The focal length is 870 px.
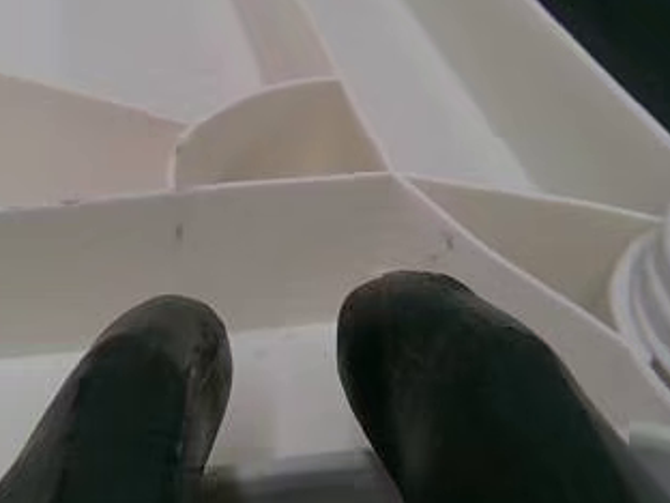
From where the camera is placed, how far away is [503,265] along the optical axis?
0.420ft

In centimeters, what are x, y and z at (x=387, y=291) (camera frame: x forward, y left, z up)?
(9.4, -0.5, -0.4)

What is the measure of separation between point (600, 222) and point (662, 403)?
0.04 meters

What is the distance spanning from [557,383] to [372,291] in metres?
0.03

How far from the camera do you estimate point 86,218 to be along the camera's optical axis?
124mm

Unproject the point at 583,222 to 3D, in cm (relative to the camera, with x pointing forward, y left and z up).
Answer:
(14.5, -3.9, 0.5)

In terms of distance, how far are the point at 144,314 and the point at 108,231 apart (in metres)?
0.04

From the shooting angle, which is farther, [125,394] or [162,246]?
[162,246]

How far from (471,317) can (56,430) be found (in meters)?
0.04

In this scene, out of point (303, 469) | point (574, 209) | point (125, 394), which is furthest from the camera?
point (574, 209)

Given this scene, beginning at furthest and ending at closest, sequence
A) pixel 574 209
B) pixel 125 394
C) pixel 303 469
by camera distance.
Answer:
1. pixel 574 209
2. pixel 303 469
3. pixel 125 394

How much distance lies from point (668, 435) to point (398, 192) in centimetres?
5.0

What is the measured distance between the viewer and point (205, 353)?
0.08 metres

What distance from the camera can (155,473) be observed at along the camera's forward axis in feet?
0.21

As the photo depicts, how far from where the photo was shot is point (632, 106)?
0.514ft

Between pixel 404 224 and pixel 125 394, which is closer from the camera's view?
pixel 125 394

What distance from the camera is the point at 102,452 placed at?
6.6 centimetres

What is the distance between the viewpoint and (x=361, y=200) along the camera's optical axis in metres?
0.13

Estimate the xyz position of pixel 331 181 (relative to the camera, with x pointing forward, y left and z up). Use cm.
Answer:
(13.1, 0.1, 1.0)

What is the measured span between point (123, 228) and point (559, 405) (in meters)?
0.07

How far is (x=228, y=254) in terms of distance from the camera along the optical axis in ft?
0.42

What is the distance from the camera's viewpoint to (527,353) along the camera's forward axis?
0.08 meters
